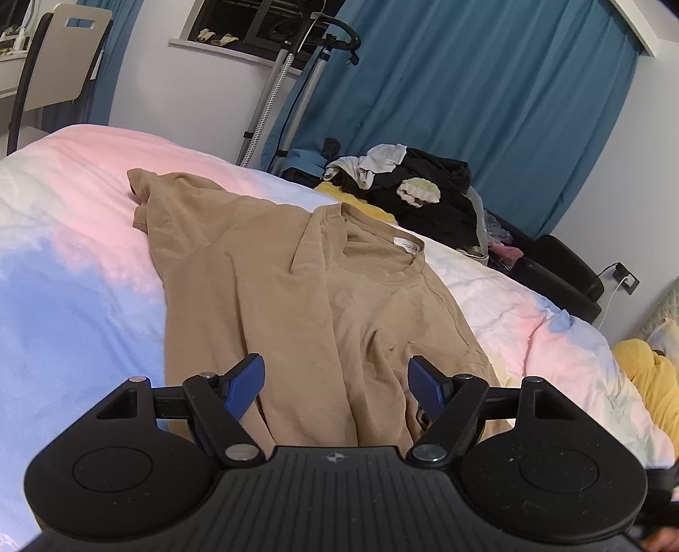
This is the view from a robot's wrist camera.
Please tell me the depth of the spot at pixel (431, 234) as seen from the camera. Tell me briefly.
About 1.080 metres.

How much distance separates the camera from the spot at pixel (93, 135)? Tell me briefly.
Roughly 0.345 metres.

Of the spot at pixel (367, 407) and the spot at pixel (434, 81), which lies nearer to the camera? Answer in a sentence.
The spot at pixel (367, 407) sits closer.

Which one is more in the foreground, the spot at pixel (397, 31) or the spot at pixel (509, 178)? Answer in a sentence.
It's the spot at pixel (397, 31).

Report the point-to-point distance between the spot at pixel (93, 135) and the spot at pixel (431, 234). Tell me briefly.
Just about 1.026 metres.

